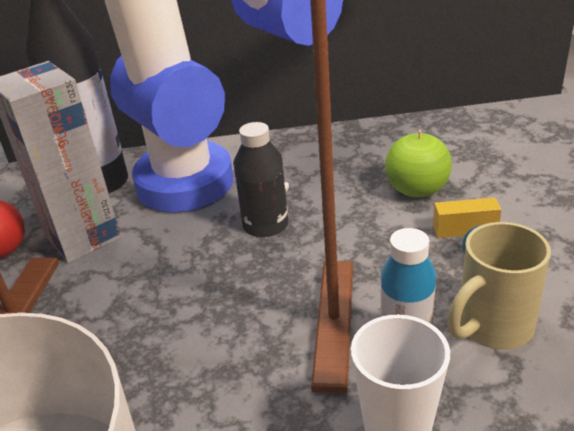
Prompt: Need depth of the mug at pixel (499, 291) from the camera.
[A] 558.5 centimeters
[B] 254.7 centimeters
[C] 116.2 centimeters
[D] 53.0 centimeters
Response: D

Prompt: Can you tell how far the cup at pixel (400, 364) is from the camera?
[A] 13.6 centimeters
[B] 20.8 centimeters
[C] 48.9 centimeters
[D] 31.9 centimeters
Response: C

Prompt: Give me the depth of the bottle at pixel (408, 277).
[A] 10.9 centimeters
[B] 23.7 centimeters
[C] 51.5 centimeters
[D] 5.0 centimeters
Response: C

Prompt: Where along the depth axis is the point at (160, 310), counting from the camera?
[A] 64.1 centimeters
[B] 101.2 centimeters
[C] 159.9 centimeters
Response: A

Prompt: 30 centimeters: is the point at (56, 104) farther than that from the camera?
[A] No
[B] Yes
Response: B

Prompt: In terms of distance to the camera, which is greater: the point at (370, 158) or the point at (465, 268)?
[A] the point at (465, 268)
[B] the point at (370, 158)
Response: B

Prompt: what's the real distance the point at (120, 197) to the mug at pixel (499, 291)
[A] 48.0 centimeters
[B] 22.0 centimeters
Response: A

